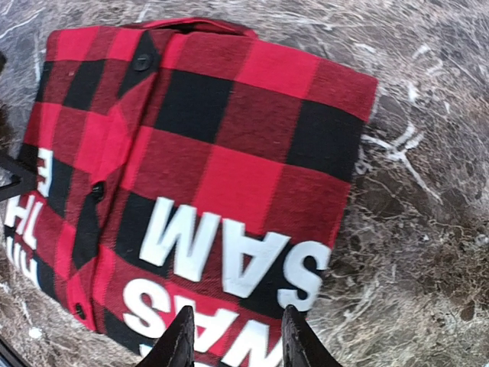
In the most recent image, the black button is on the left.
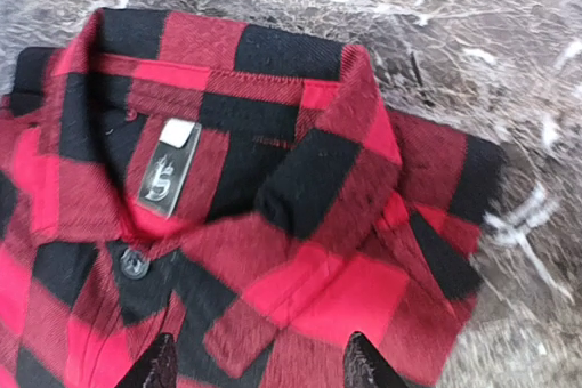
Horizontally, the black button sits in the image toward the left.
